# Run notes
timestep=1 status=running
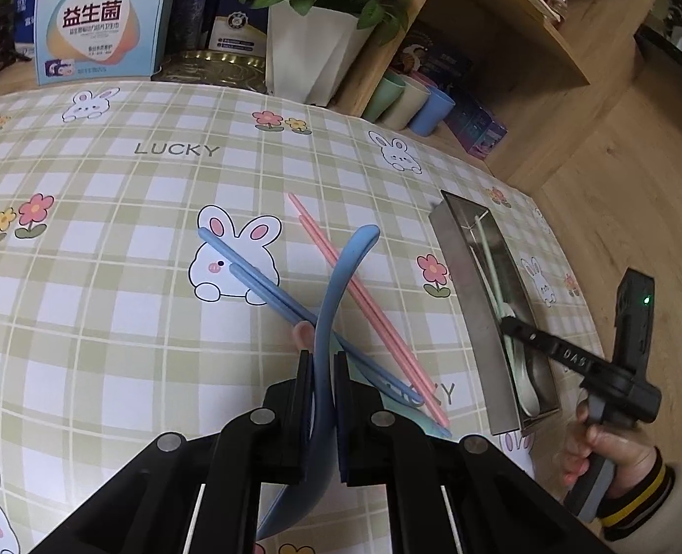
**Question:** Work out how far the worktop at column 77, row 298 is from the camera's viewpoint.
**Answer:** 156mm.

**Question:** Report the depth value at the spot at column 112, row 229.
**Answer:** 194mm.

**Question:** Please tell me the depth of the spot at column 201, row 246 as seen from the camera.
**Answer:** 222mm.

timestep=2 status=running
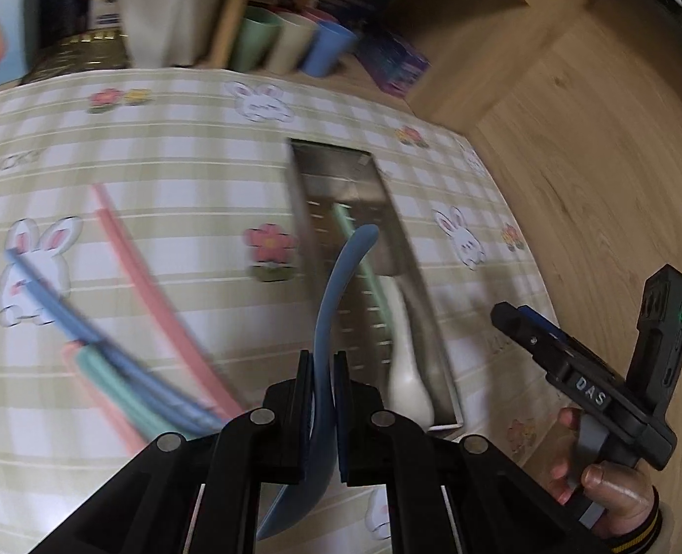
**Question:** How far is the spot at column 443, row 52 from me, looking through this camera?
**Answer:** 471mm.

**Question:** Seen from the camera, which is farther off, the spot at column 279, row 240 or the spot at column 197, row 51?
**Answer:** The spot at column 197, row 51.

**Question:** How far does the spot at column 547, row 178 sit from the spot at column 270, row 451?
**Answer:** 618mm.

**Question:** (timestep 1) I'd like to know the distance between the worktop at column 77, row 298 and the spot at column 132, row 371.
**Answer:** 72mm.

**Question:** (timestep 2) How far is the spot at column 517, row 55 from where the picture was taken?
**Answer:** 392mm.

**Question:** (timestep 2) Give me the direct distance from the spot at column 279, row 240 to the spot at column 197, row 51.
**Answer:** 357mm.

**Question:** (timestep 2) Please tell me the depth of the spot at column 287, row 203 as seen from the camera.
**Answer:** 277mm.

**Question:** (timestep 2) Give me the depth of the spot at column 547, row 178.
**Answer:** 461mm.

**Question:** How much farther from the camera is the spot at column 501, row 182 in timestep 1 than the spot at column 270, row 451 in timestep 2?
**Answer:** 536mm.

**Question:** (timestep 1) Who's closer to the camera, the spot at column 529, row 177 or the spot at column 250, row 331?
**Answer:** The spot at column 250, row 331.

